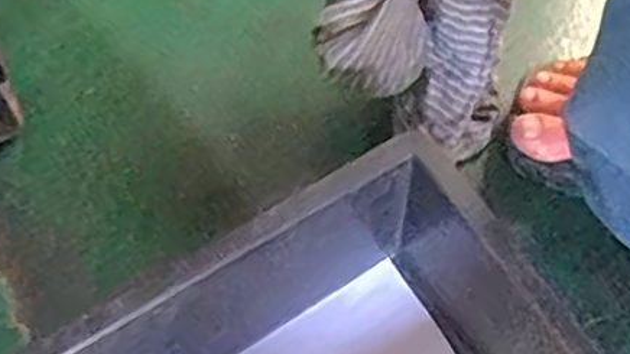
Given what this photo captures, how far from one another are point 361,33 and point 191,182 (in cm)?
18.5

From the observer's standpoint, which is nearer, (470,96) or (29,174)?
(470,96)

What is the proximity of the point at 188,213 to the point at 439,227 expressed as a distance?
163 millimetres

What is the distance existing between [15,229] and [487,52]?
12.10 inches

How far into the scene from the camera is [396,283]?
0.494 meters

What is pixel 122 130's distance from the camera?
22.75 inches

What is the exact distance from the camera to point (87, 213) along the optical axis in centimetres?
55.5

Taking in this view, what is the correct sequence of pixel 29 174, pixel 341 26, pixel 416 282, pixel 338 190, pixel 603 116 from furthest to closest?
1. pixel 29 174
2. pixel 416 282
3. pixel 341 26
4. pixel 338 190
5. pixel 603 116

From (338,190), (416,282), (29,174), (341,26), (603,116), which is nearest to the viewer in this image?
(603,116)

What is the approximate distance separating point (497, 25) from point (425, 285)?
0.157 metres

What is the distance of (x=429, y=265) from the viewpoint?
507 millimetres

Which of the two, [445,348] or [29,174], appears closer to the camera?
[445,348]

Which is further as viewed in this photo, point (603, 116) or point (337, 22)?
point (337, 22)

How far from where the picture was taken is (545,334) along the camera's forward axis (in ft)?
1.635

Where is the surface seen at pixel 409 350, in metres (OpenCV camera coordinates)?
(0.053, 0.096, 0.481)

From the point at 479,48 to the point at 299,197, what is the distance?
150mm

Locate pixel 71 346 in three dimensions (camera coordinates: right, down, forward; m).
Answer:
(-0.101, 0.070, 0.370)

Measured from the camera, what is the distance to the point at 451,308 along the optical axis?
19.84 inches

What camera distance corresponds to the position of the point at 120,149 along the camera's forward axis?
1.905ft

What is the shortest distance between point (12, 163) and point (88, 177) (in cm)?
4.7

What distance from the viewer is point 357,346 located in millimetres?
482

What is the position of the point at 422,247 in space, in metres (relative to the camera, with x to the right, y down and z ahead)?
(0.064, 0.042, 0.508)

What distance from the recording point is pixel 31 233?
542 millimetres
